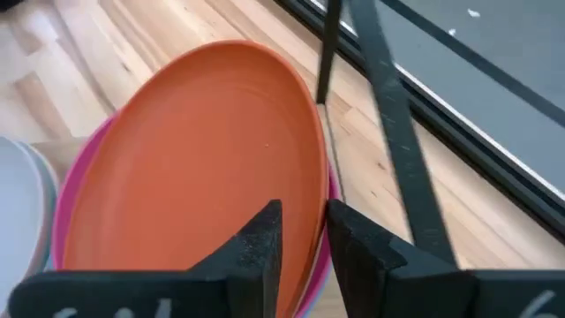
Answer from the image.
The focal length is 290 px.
the spot at column 165, row 201 ↔ the pink plate at column 66, row 205 distance ... 0.084 m
the spot at column 94, row 92 ↔ the spot at column 186, row 219 distance ... 0.260 m
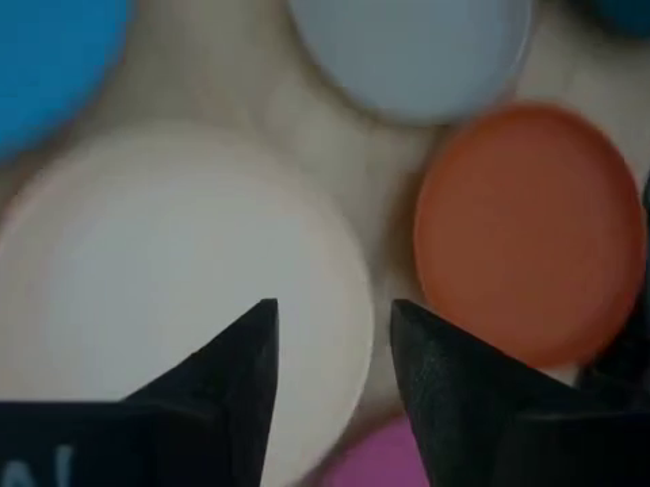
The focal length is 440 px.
the cream plate at column 165, row 257 ↔ the spot at column 612, row 64 distance ... 0.402 m
the spot at column 406, row 463 ↔ the spot at column 198, row 198 distance ... 0.253 m
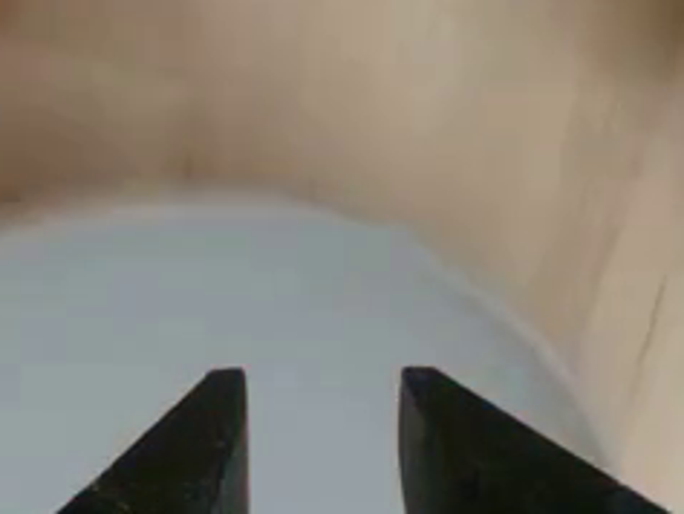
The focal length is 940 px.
the spot at column 266, row 215 ↔ the spot at column 30, row 235 distance ... 0.042 m
the spot at column 108, row 492 ↔ the spot at column 523, row 402 distance ... 0.138 m
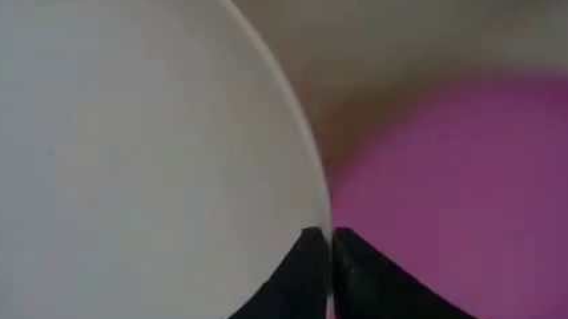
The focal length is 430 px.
the spot at column 241, row 230 ↔ the pink plate at column 503, row 200 distance ... 0.150 m
the spot at column 523, row 170 ↔ the spot at column 181, row 15 distance ... 0.179 m
